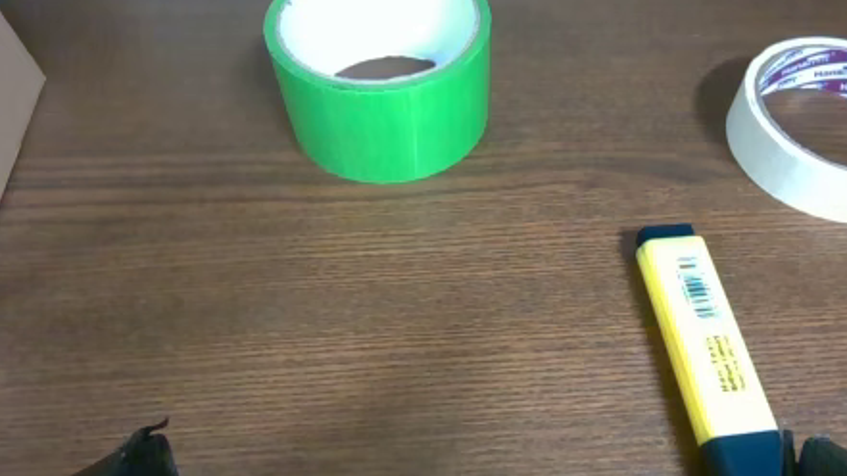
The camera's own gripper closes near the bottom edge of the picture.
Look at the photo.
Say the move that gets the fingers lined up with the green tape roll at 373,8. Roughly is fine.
52 mm to the left, 49 mm up.
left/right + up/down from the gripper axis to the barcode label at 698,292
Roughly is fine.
73 mm to the right, 36 mm down.
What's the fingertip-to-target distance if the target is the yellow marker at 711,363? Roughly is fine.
129 mm.
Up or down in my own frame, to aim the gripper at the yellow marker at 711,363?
Down.
